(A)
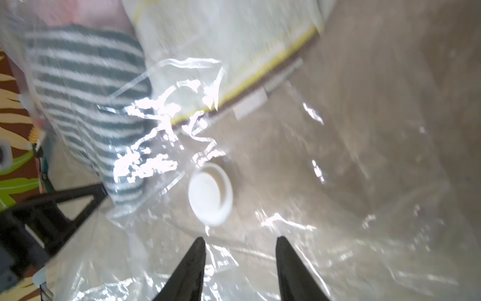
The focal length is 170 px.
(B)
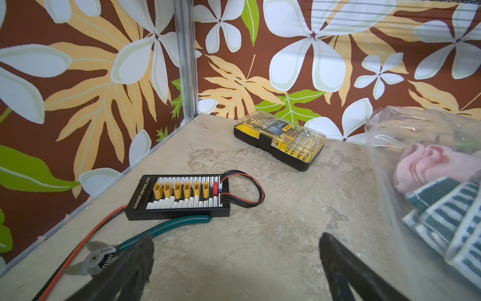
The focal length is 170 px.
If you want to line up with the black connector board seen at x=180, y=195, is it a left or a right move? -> left
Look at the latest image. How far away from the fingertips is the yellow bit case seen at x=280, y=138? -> 28.0 centimeters
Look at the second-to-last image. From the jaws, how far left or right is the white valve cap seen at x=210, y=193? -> 2.7 centimeters left
